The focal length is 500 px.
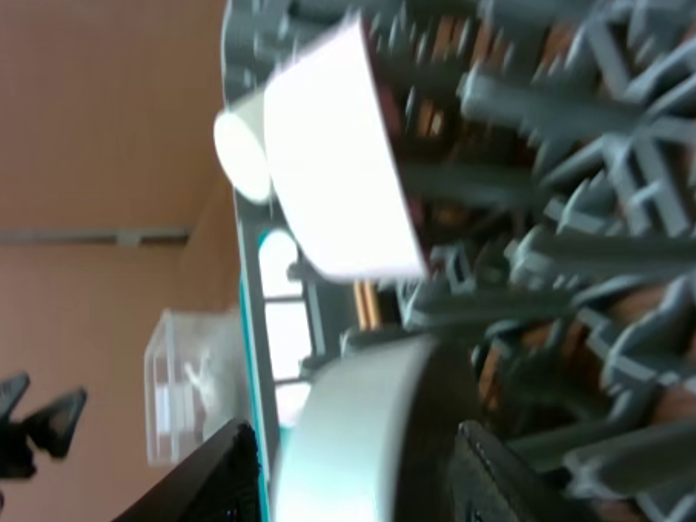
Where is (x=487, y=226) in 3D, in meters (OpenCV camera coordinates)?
(0.067, -0.016, 0.238)

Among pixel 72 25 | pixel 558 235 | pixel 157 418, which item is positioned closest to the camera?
pixel 558 235

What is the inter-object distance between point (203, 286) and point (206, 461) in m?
0.920

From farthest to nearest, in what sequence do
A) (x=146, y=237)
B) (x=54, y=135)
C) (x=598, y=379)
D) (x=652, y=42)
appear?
(x=146, y=237) → (x=54, y=135) → (x=598, y=379) → (x=652, y=42)

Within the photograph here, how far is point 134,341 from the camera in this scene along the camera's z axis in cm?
115.8

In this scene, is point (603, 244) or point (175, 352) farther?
point (175, 352)

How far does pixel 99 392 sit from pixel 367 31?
1128 mm

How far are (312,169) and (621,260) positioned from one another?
112 millimetres

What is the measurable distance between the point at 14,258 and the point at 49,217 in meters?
0.189

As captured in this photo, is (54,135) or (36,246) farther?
(36,246)

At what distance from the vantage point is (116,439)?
1077 millimetres

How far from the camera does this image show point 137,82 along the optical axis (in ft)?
1.979

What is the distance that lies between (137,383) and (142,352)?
2.76 inches

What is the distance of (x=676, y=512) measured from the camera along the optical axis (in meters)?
0.162

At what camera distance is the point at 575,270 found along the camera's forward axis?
13.0 cm

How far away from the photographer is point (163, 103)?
2.158 ft

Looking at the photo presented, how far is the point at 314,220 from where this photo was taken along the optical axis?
203mm

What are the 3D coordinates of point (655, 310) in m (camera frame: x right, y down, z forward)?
(0.104, 0.017, 0.167)

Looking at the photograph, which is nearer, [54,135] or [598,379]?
[598,379]

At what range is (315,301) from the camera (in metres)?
0.327

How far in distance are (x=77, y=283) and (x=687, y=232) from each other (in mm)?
1231

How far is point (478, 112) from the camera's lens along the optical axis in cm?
14.4

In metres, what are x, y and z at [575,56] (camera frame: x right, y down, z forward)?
(0.091, -0.082, 0.197)
